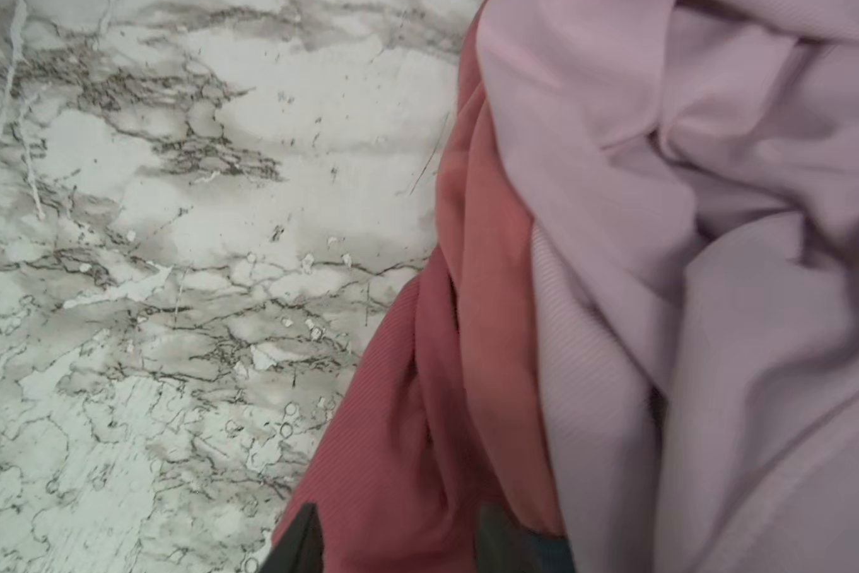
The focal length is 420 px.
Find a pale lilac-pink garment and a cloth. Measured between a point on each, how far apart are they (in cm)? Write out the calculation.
Pale lilac-pink garment: at (738, 85), depth: about 14.2 cm
Cloth: at (481, 216), depth: about 15.4 cm
Offset across the image: about 9.3 cm
Depth offset = 15.4 - 14.2 = 1.2 cm
Distance = sqrt(offset across the image^2 + depth offset^2) = sqrt(9.3^2 + 1.2^2) = 9.4 cm
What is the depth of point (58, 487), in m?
0.17
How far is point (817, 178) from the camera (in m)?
0.12
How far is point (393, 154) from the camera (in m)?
0.22
